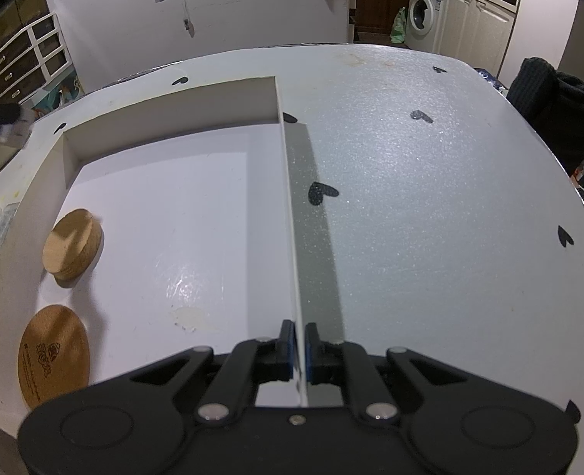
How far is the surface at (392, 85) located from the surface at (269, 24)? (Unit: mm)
785 mm
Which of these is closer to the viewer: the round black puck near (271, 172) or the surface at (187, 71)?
can't see any round black puck
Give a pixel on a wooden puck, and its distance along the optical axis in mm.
(73, 248), 188 mm
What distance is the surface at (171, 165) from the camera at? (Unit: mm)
254 mm
